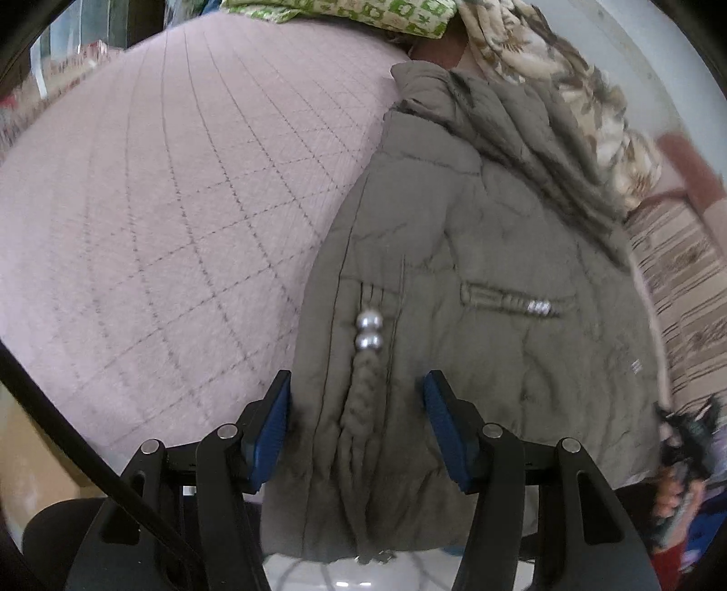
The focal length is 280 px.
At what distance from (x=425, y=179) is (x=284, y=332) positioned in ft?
0.437

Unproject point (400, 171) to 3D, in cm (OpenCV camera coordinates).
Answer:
(2.5, -8.9, 17.1)

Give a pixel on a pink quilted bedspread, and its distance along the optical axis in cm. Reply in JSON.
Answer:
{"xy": [159, 204], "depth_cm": 13.1}

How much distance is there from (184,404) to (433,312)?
0.127 m

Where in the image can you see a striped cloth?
[681, 282]

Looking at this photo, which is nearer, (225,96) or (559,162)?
(225,96)

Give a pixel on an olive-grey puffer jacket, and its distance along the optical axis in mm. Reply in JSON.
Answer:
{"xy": [477, 254], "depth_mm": 160}

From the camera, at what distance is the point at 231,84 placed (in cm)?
20.1

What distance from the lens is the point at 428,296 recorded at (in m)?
0.134

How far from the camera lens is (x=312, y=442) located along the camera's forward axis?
96 mm

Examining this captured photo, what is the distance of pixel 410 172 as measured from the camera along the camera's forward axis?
0.566ft

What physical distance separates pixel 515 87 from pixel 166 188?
399 millimetres

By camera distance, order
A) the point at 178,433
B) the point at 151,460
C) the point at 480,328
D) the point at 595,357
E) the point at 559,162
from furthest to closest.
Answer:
the point at 559,162 → the point at 595,357 → the point at 480,328 → the point at 178,433 → the point at 151,460

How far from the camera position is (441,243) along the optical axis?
0.499ft

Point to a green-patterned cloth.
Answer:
(363,13)

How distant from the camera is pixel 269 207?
0.513 feet

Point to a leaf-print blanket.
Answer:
(591, 104)

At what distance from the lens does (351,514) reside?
0.087 m

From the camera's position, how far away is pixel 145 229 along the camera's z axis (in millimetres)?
123

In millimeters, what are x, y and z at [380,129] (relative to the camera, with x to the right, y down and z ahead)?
(18, -174, 239)

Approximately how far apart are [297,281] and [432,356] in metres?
0.078

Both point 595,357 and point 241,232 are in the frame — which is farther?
point 595,357
